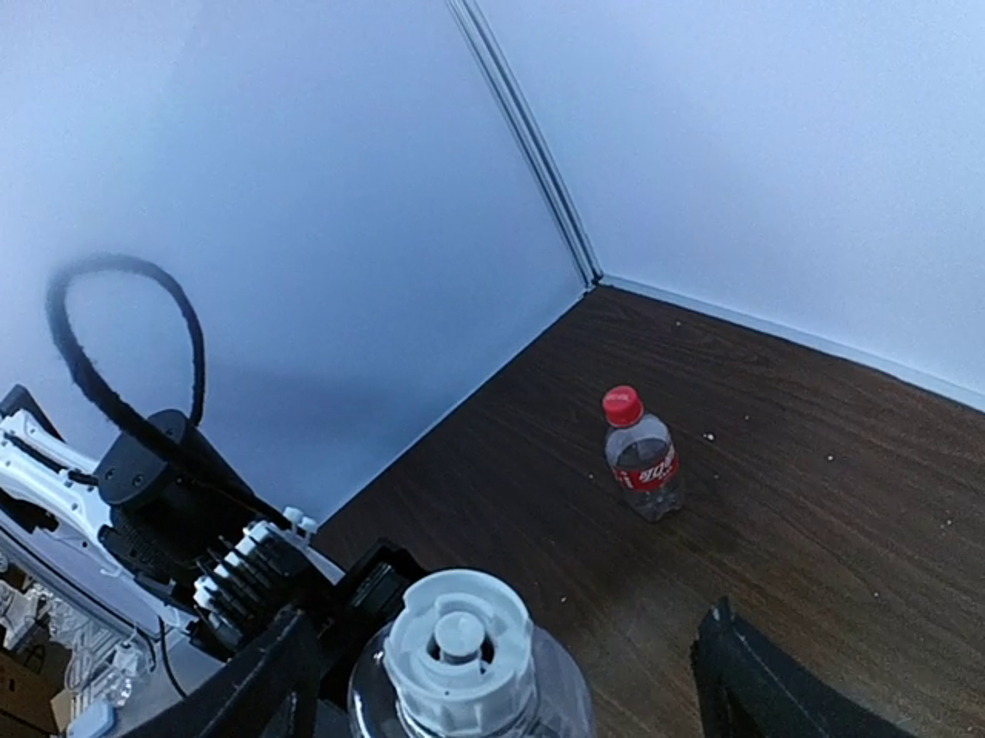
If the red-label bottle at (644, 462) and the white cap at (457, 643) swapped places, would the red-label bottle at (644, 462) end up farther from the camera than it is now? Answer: no
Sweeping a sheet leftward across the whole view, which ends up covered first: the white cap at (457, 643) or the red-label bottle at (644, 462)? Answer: the red-label bottle
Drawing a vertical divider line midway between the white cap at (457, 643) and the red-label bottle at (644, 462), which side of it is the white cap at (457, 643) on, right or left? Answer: left
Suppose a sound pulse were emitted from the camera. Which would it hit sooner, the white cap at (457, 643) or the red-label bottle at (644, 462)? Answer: the white cap
